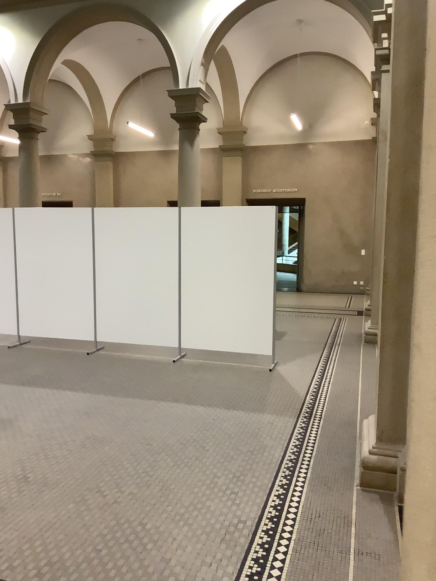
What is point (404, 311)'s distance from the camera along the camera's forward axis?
313 cm

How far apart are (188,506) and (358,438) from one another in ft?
4.54

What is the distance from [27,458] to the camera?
3.36 meters

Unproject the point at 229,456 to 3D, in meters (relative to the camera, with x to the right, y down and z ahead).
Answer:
(0.09, 1.22, 3.44)

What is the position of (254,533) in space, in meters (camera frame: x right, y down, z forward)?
(0.20, 1.32, 2.57)

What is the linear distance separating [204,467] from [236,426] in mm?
730

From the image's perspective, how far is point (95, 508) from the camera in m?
2.77

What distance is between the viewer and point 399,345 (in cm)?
312

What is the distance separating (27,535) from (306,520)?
149cm

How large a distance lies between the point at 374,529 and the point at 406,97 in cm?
251

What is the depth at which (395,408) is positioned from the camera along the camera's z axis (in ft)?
9.91

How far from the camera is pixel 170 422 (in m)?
4.03

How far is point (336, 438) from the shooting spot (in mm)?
3773

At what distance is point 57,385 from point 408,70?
13.2 feet

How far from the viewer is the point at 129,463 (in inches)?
130

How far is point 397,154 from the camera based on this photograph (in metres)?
3.08

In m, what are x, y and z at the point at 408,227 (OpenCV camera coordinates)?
(1.22, -0.37, 3.10)
